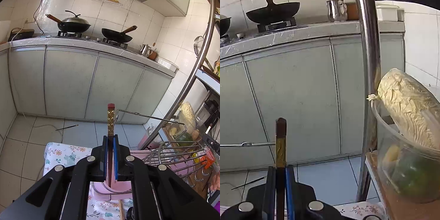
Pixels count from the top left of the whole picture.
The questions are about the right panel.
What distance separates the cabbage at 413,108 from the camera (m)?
The cabbage at 413,108 appears at a camera distance of 0.311 metres.
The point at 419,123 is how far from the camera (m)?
The camera is separated from the point at 419,123 by 0.313 metres.
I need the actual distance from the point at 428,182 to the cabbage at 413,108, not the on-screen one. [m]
The estimated distance from the cabbage at 413,108 to the point at 428,182 is 0.135 metres.
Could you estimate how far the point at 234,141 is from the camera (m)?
Looking through the camera, the point at 234,141 is about 0.897 metres away.
